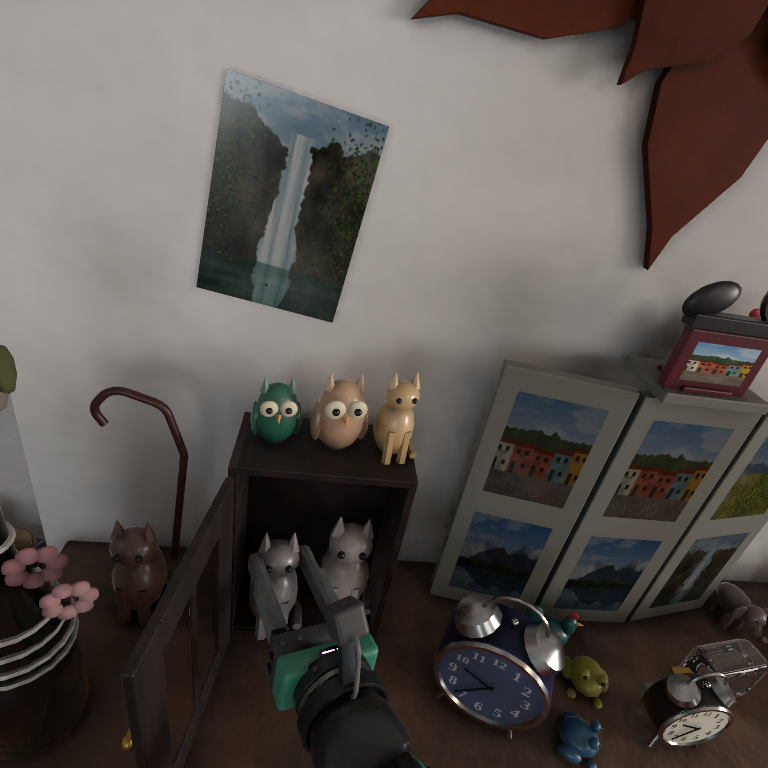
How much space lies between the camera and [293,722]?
1.581 feet

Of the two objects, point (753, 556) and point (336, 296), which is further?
point (753, 556)

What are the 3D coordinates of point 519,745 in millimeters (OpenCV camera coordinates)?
(136, 363, 499)

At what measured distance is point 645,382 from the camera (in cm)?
47.8

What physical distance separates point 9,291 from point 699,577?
2.736 feet

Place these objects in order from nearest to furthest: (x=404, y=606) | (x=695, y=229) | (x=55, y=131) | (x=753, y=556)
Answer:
(x=55, y=131)
(x=695, y=229)
(x=404, y=606)
(x=753, y=556)

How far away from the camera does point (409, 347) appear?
1.676ft

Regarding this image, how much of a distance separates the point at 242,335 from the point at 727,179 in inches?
18.20

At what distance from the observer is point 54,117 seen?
386 mm

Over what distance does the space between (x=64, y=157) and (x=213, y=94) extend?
0.436ft

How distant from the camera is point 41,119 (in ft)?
1.268

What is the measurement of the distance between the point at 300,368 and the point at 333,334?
2.05 inches

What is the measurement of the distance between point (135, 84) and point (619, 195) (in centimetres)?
41.1

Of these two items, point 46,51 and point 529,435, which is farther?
point 529,435

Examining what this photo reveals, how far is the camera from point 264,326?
0.488 meters

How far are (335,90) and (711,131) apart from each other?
312mm

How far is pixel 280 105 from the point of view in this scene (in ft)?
1.283

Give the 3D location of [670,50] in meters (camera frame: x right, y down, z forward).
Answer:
(0.215, -0.250, 0.373)

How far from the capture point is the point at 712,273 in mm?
492

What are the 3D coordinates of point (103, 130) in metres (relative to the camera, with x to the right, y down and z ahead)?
(-0.222, -0.200, 0.393)

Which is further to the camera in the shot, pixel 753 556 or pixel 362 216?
pixel 753 556

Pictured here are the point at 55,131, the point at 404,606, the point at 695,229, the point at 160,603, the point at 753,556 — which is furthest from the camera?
the point at 753,556

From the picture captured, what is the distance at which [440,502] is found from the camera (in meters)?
0.626
